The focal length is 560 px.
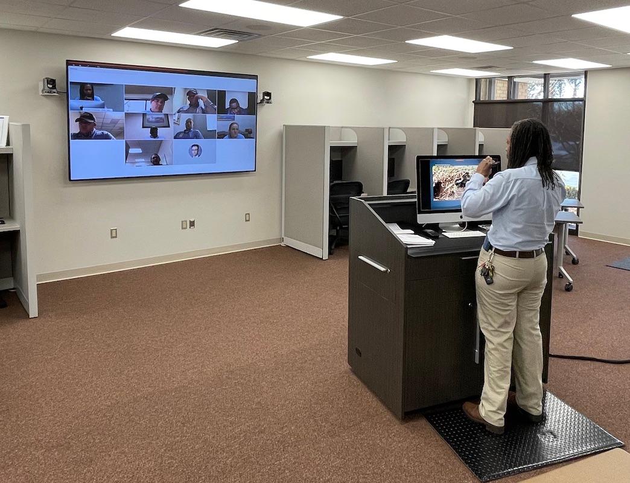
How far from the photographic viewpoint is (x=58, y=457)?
7.67ft

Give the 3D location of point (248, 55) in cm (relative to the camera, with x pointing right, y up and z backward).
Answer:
(-70, 195, -591)

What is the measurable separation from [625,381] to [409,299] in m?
1.50

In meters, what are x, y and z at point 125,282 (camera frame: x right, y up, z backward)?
(-1.66, -0.36, -4.93)

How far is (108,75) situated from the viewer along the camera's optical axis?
192 inches

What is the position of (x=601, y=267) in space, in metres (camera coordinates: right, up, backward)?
(2.86, -0.26, -5.62)

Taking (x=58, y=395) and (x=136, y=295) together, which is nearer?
(x=58, y=395)

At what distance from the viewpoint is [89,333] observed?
376cm

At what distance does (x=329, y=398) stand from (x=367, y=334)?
1.23ft

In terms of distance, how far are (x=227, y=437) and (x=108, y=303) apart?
2.27 m

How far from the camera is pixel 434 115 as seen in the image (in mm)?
7969

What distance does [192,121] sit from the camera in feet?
18.0

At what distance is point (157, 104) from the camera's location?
17.1ft

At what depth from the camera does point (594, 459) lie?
130cm

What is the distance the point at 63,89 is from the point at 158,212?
1396 mm

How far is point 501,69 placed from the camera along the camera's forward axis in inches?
275

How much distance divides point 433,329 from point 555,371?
1.07 m

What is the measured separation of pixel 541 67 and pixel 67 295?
18.8ft

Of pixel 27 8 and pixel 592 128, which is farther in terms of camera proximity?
pixel 592 128

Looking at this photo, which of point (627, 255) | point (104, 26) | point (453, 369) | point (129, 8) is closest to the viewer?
point (453, 369)

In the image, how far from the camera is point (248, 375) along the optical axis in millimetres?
3141

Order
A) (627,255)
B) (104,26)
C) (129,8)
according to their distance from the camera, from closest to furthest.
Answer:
(129,8) < (104,26) < (627,255)

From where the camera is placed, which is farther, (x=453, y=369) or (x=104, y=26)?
(x=104, y=26)
